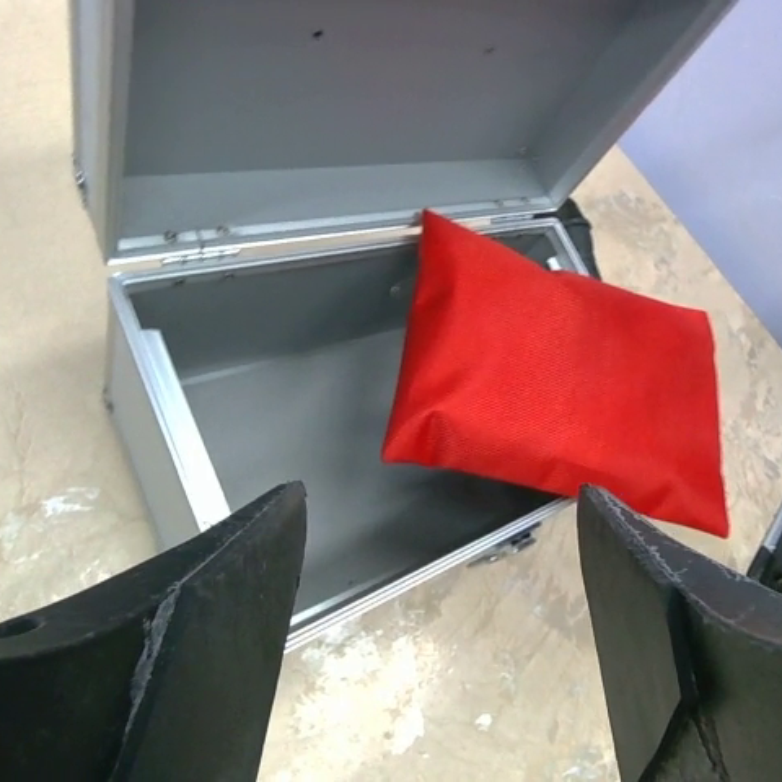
Query: How far off is the red pouch from the hand's fingertips? Report lengths in mm. A rough figure will do.
Result: 156 mm.
Query: Camera view: the case at (266, 145) left or right of the gripper?
Result: Left.
Query: distance camera the case at (266, 145)
Report lengths in mm. A rough figure will do.
Result: 276 mm.
